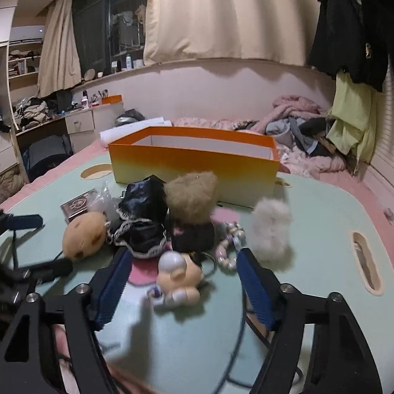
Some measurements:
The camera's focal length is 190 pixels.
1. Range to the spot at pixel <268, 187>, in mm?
207
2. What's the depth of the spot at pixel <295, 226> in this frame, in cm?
19.9
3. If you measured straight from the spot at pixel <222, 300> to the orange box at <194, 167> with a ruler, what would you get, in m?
0.151
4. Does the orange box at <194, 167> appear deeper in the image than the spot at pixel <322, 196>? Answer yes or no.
No
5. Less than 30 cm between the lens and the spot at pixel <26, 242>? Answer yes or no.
Yes
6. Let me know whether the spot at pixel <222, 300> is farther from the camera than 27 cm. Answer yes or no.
No
